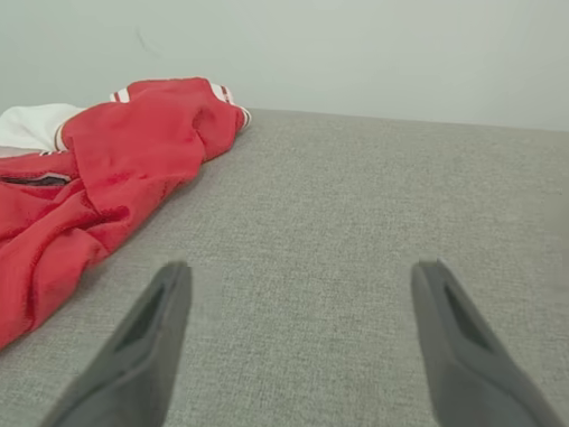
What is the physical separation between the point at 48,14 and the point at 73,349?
0.542m

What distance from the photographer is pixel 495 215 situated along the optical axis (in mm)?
307

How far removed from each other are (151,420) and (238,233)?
0.213 metres

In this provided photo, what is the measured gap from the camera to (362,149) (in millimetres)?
397

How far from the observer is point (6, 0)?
2.146 feet

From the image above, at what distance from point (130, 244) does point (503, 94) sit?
1.543ft

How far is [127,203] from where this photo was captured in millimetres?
295

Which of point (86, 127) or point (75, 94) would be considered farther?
point (75, 94)

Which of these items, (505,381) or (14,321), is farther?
(14,321)

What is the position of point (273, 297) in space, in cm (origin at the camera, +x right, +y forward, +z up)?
(-0.5, 25.3, -4.0)

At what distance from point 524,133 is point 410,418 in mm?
307

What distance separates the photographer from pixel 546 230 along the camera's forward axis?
0.293m

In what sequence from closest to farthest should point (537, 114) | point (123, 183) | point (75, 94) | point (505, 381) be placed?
point (505, 381), point (123, 183), point (537, 114), point (75, 94)

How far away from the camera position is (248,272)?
0.270m

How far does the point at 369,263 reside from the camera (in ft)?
0.891

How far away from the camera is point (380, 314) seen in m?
0.242

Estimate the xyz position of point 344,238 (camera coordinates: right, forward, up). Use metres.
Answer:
(0.033, 0.291, -0.013)

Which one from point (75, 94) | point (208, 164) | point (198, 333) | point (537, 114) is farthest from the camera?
point (75, 94)

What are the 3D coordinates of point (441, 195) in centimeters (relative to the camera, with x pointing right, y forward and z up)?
(9.6, 32.9, 1.1)

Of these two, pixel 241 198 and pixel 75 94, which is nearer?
pixel 241 198

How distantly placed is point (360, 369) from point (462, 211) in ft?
0.445

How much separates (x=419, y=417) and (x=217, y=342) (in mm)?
90

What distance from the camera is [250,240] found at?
0.292 metres
